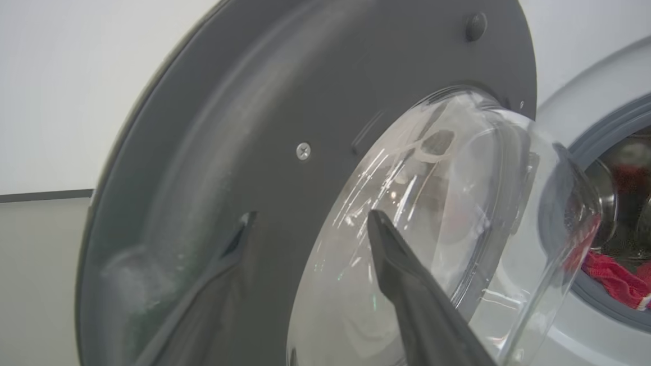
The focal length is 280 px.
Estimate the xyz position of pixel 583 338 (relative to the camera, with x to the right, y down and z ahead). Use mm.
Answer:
(395, 238, 417)

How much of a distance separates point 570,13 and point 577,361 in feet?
1.647

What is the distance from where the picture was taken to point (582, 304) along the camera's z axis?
1.332 ft

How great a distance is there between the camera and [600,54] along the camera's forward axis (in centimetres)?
29.7

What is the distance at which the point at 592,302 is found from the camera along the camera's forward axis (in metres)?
0.405

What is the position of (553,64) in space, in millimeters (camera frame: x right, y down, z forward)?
(275, -143, 324)

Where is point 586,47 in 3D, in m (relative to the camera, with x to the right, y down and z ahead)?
(0.297, -0.154, 0.302)

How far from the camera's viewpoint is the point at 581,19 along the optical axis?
29.7cm

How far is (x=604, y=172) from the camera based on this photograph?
1.224ft

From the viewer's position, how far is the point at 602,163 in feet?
1.204

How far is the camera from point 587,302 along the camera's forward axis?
40.5 cm

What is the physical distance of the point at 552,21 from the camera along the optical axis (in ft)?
1.024

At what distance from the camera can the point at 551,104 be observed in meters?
0.347
